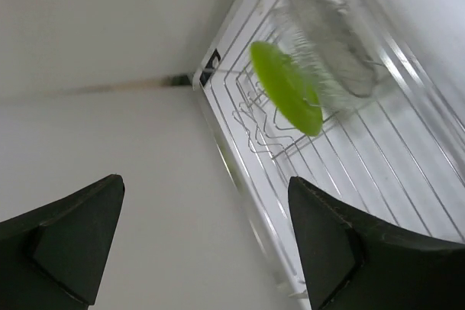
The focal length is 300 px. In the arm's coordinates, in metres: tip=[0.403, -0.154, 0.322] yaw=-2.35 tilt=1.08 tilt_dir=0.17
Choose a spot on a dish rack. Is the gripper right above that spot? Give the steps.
Dish rack: at (387, 156)
Spot straight below the gripper: (462, 109)
Gap right in the picture ≈ -0.064 m
Gap up in the picture ≈ -0.075 m
Picture right, in the arm's axes = (cos(yaw), sin(yaw)) = (cos(-2.35), sin(-2.35)) = (-0.703, -0.711)
Picture up, in the arm's axes = (-sin(yaw), cos(yaw)) = (0.711, -0.703)
Move = gap right × picture right + gap up × picture up = -0.064 × (-0.703, -0.711) + (-0.075) × (0.711, -0.703) = (-0.008, 0.098) m
New position = tip + move = (0.403, -0.154) + (-0.008, 0.098) = (0.395, -0.056) m
Distance to move = √((-0.008)² + 0.098²) = 0.098 m
Lined up (within 0.02 m)? 0.098 ≥ 0.02, so no
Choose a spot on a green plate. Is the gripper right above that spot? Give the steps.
Green plate: at (289, 88)
Spot straight below the gripper: (462, 109)
Gap right in the picture ≈ -0.134 m
Gap up in the picture ≈ 0.014 m
Picture right, in the arm's axes = (cos(yaw), sin(yaw)) = (cos(-2.35), sin(-2.35)) = (-0.703, -0.711)
Picture up, in the arm's axes = (-sin(yaw), cos(yaw)) = (0.711, -0.703)
Move = gap right × picture right + gap up × picture up = -0.134 × (-0.703, -0.711) + 0.014 × (0.711, -0.703) = (0.104, 0.085) m
New position = tip + move = (0.403, -0.154) + (0.104, 0.085) = (0.507, -0.069) m
Distance to move = √(0.104² + 0.085²) = 0.134 m
Lined up (within 0.02 m)? 0.134 ≥ 0.02, so no
